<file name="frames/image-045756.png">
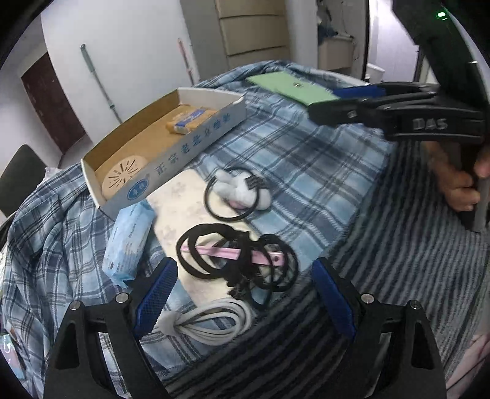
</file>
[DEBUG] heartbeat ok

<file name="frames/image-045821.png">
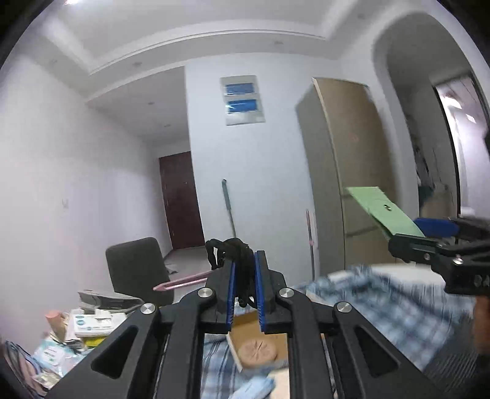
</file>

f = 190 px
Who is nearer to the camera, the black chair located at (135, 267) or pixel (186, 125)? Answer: The black chair located at (135, 267).
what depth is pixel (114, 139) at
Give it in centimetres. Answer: ~209.6 centimetres.
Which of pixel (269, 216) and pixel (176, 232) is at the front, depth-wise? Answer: Pixel (269, 216).
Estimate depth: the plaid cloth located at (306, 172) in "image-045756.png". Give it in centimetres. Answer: ~19.5 centimetres.
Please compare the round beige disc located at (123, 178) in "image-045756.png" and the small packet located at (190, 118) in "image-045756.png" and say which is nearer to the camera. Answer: The round beige disc.
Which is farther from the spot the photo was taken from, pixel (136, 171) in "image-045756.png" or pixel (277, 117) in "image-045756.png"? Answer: Pixel (277, 117) in "image-045756.png".
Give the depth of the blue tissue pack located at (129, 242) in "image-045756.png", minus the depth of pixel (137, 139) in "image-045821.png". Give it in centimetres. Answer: -274.5 centimetres.
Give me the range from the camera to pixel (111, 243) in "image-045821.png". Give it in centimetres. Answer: ~182.8 centimetres.
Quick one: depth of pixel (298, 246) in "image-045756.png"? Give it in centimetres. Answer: ~14.8 centimetres.
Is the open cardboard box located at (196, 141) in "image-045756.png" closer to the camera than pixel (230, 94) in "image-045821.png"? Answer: Yes.
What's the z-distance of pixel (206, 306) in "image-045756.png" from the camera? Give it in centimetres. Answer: ~11.4 centimetres.
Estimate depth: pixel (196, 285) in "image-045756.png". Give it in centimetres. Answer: ~13.2 centimetres.
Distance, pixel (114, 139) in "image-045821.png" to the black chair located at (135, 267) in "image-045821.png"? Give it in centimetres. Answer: ~216.3 centimetres.
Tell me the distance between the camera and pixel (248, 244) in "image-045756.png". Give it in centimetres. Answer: ~12.7 centimetres.
